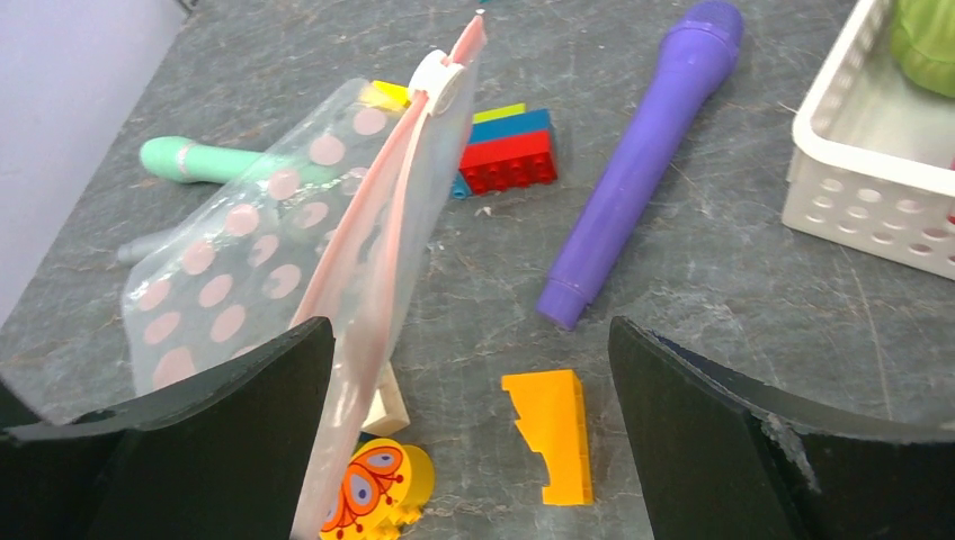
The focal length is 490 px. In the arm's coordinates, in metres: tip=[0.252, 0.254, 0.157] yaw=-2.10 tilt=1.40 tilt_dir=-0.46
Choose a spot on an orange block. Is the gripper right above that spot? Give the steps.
Orange block: pixel (552, 432)
Where the gripper would land: (552, 408)
Offset right in the image ~ -0.001 m
Offset up in the image ~ -0.012 m
Image right, in the arm's axes = (cos(yaw), sin(yaw)) = (cos(-2.10), sin(-2.10)) = (-0.505, -0.863)
Image up, in the arm's axes = (-sin(yaw), cos(yaw)) = (0.863, -0.505)
Move = offset right * image right + offset up * image up = -0.001 * (-0.505, -0.863) + (-0.012) * (0.863, -0.505) = (-0.010, 0.007) m
New position = tip + move = (0.252, 0.254) + (-0.010, 0.007) = (0.242, 0.261) m
Length of the move = sqrt((-0.010)**2 + 0.007**2) = 0.012 m
Lined up (within 0.02 m)? 0.012 < 0.02, so yes
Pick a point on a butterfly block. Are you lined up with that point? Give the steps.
Butterfly block: pixel (377, 488)
Where the gripper would land: (552, 408)
Offset right in the image ~ -0.096 m
Offset up in the image ~ -0.035 m
Image right, in the arm's axes = (cos(yaw), sin(yaw)) = (cos(-2.10), sin(-2.10)) = (-0.505, -0.863)
Image up, in the arm's axes = (-sin(yaw), cos(yaw)) = (0.863, -0.505)
Move = offset right * image right + offset up * image up = -0.096 * (-0.505, -0.863) + (-0.035) * (0.863, -0.505) = (0.018, 0.101) m
New position = tip + move = (0.252, 0.254) + (0.018, 0.101) = (0.270, 0.355) m
Length of the move = sqrt(0.018**2 + 0.101**2) = 0.103 m
Lined up (within 0.02 m)? 0.103 >= 0.02, so no
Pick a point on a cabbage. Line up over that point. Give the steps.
Cabbage: pixel (928, 41)
Where the gripper would land: (552, 408)
Offset right in the image ~ 0.208 m
Offset up in the image ~ 0.162 m
Image right, in the arm's axes = (cos(yaw), sin(yaw)) = (cos(-2.10), sin(-2.10)) = (-0.505, -0.863)
Image up, in the arm's axes = (-sin(yaw), cos(yaw)) = (0.863, -0.505)
Move = offset right * image right + offset up * image up = 0.208 * (-0.505, -0.863) + 0.162 * (0.863, -0.505) = (0.035, -0.261) m
New position = tip + move = (0.252, 0.254) + (0.035, -0.261) = (0.287, -0.007) m
Length of the move = sqrt(0.035**2 + (-0.261)**2) = 0.263 m
Lined up already (within 0.02 m)? 0.263 >= 0.02, so no
